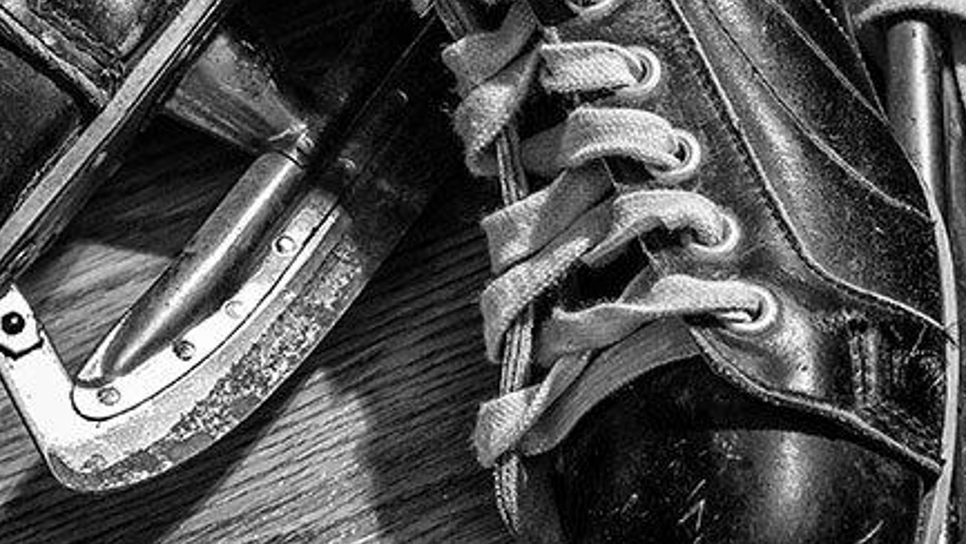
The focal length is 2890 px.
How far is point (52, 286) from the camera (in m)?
0.734
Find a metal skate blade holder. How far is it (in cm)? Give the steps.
Position in the image: (239, 259)
Edges: (52, 469), (436, 32)
Span in the image = √((436 − 52)² + (469 − 32)²) = 582 px
Actual span ≈ 14.0 cm
Depth = focal length × actual span / span in the image = 2890 × 14.0 / 582 = 69.5 cm
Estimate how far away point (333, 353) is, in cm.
72.2
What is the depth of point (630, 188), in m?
0.642
